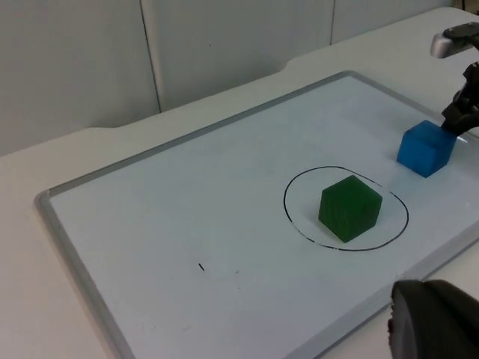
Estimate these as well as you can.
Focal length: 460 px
- I need to know which of the green cube at column 349, row 207 and the circle is farther from the camera.
- The circle, by depth.
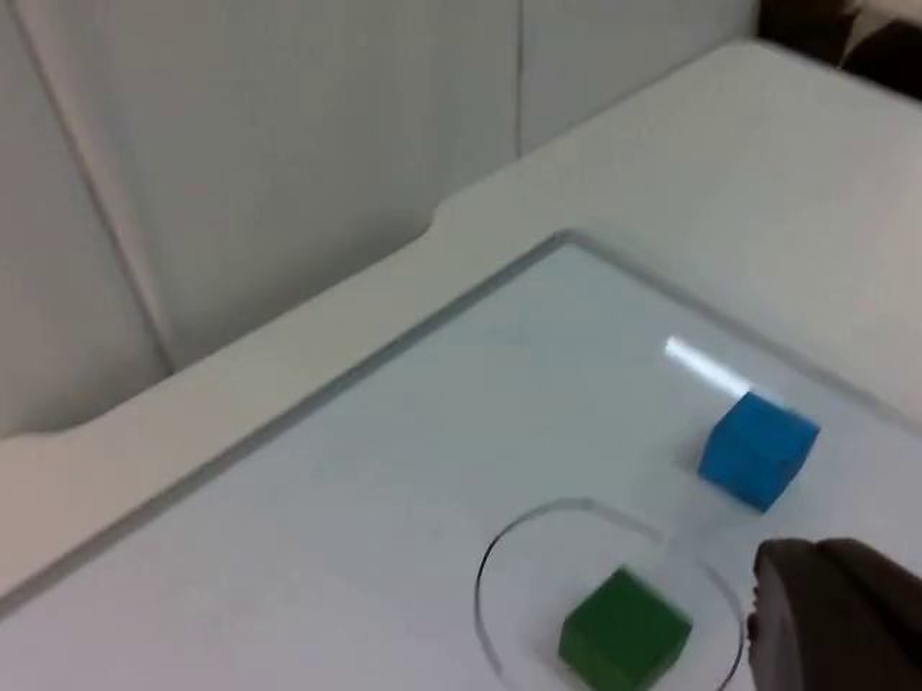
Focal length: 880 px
- I need to know which of the blue cube at column 757, row 446 and the green cube at column 625, row 634 is farther from the camera.
- The blue cube, by depth.
